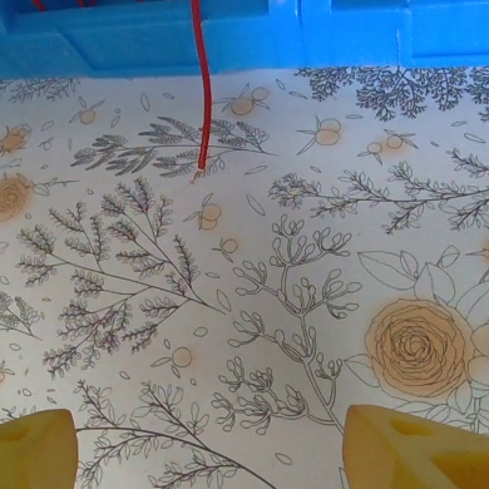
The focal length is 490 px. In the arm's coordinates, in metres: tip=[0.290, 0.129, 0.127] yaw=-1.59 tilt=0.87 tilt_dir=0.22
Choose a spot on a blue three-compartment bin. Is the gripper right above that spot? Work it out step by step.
Blue three-compartment bin: at (339, 4)
Spot straight below the gripper: (286, 441)
Offset right in the image ≈ 0.041 m
Offset up in the image ≈ 0.155 m
Image right, in the arm's axes = (cos(yaw), sin(yaw)) = (cos(-1.59), sin(-1.59)) = (-0.019, -1.000)
Image up, in the arm's axes = (-sin(yaw), cos(yaw)) = (1.000, -0.019)
Move = offset right × image right + offset up × image up = 0.041 × (-0.019, -1.000) + 0.155 × (1.000, -0.019) = (0.154, -0.044) m
New position = tip + move = (0.290, 0.129) + (0.154, -0.044) = (0.444, 0.085) m
Length of the move = √(0.154² + (-0.044)²) = 0.160 m
Lined up (within 0.02 m)? 0.160 ≥ 0.02, so no
